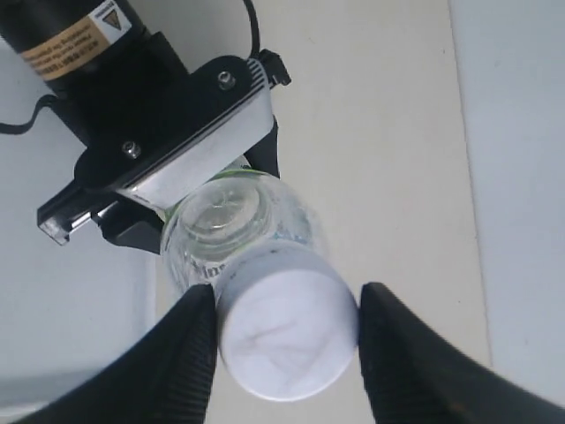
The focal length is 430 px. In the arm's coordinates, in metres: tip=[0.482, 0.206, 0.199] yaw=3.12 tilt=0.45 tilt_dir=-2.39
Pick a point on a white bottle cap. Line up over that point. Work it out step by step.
White bottle cap: pixel (289, 314)
Spot straight below the gripper: (182, 225)
Error right in the picture ≈ -0.006 m, ignoring height (the point only appears right of the landing spot because of the viewpoint)
Error up in the picture ≈ 0.006 m, ignoring height (the point only appears below the landing spot because of the viewpoint)
Picture right, in the arm's axes = (cos(yaw), sin(yaw)) = (cos(3.12), sin(3.12)) = (-1.000, 0.022)
Picture up, in the arm's axes = (-sin(yaw), cos(yaw)) = (-0.022, -1.000)
Move = error right × picture right + error up × picture up = -0.006 × (-1.000, 0.022) + 0.006 × (-0.022, -1.000) = (0.006, -0.006) m
Goal = tip + move = (0.482, 0.206) + (0.006, -0.006) = (0.488, 0.200) m
Distance to move = √(0.006² + (-0.006)²) = 0.008 m
Lined up to begin with (within 0.02 m)? 0.008 < 0.02, so yes
